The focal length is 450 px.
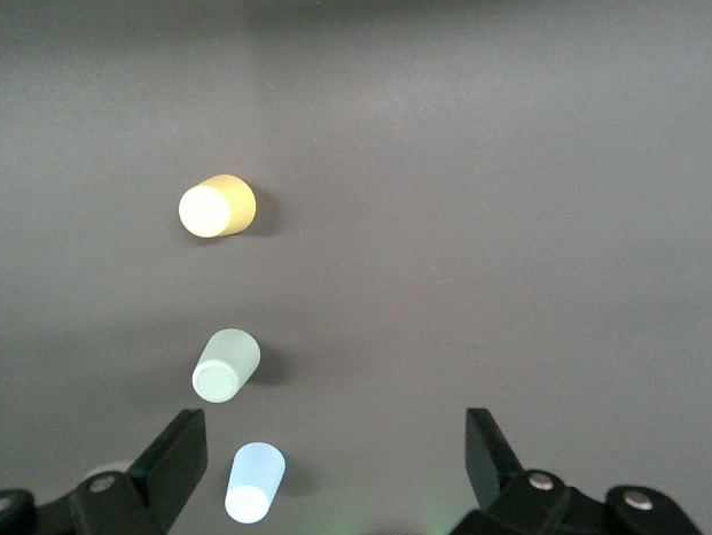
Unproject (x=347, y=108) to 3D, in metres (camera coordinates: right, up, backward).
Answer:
(-0.010, 0.195, -0.544)

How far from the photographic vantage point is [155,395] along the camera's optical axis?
626 millimetres

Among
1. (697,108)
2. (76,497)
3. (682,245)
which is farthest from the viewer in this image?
(682,245)

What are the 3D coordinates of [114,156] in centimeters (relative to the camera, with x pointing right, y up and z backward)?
(-30.2, 13.8, -55.0)

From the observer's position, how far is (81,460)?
2.123 feet

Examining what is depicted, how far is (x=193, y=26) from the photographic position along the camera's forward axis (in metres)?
0.519

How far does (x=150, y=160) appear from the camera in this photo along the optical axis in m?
0.553

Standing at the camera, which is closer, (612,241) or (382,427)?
(612,241)

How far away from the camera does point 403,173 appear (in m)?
0.564

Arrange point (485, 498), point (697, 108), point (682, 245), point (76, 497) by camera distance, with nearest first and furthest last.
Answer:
point (76, 497)
point (485, 498)
point (697, 108)
point (682, 245)

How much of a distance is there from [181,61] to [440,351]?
0.499 m

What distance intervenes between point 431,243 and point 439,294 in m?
0.071

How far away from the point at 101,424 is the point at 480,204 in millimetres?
615

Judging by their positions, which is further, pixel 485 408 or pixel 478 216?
pixel 485 408

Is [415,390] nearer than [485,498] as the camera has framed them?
No

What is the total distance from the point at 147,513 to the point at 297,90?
1.714 feet

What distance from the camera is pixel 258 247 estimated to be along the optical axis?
58.2cm

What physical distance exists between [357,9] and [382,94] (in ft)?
0.327

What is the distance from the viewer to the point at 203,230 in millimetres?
491

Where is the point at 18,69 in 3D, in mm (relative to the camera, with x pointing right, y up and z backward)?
(-402, 236, -525)

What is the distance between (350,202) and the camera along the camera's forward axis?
57.1 centimetres

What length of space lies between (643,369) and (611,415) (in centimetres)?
8.2

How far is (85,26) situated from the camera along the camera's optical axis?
1.693ft
